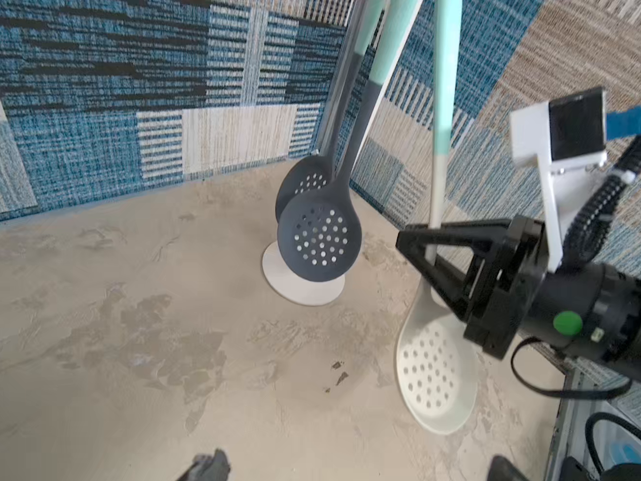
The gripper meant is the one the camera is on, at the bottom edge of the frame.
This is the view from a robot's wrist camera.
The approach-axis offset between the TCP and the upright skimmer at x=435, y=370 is 16cm.
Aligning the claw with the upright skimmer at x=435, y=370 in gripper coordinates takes 7cm to the right and 10cm down.
